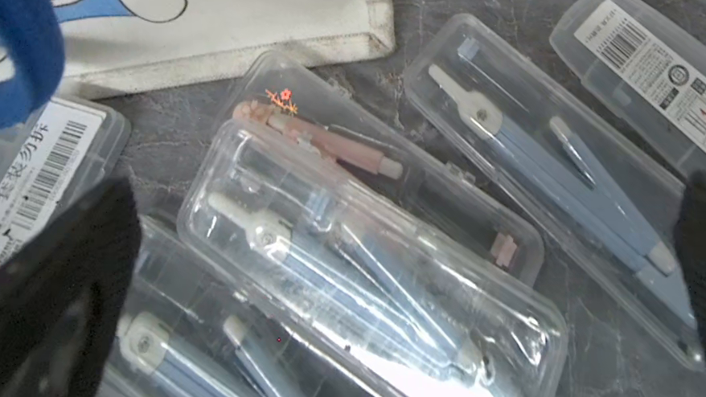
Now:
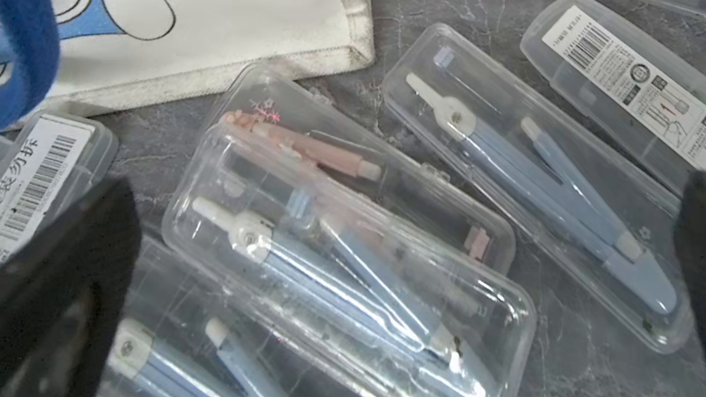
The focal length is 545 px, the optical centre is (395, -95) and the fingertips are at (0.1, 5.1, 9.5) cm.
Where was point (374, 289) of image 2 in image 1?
[397, 298]
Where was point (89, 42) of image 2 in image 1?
[98, 23]
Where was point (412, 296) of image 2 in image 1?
[437, 308]
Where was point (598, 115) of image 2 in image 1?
[632, 117]
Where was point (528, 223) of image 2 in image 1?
[557, 230]
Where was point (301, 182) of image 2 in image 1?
[320, 183]
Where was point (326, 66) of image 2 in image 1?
[345, 53]
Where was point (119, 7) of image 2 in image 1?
out of view
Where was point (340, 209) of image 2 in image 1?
[361, 214]
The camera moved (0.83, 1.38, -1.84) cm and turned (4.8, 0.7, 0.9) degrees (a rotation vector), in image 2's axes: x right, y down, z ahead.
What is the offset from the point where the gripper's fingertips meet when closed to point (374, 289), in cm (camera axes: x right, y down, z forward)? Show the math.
In image 1: (397, 298)
Lens distortion: small
Corrected for the turn = (397, 298) rotated by (-4.8, -0.7, -0.9) degrees = (397, 372)
Shift in y = 372 - 289 = 83 px
Pixels from centre = 372 - (-95) = 467 px
Depth = (focal length * move down - pixels from centre * move ahead) / shift = (545 * 1.38 - 467 * (-1.84)) / 83 = (752.1 - (-859.28)) / 83 = 1611.38 / 83 = 19.4 cm
Right of the camera: about -0.8 cm
Down from the camera: about 12.8 cm
From the fingertips = (right, down, depth) - fingertips = (-0.8, 12.8, 19.4) - (0.1, 5.1, 9.5) = (-0.9, 7.7, 9.9) cm
Between the fingers? no
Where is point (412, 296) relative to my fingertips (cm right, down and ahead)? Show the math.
In image 1: (437, 308)
Lens distortion: small
Corrected for the turn = (437, 308) rotated by (-4.8, -0.7, -0.9) degrees = (440, 382)
Shift in y = 382 - 296 = 86 px
Pixels from centre = 382 - (-95) = 477 px
Depth = (focal length * move down - pixels from centre * move ahead) / shift = (545 * 1.38 - 477 * (-1.84)) / 86 = (752.1 - (-877.68)) / 86 = 1629.78 / 86 = 19.0 cm
Right of the camera: about 0.6 cm
Down from the camera: about 12.8 cm
From the fingertips = (right, down, depth) - fingertips = (0.6, 12.8, 19.0) - (0.1, 5.1, 9.5) = (0.5, 7.7, 9.5) cm
Between the fingers? no
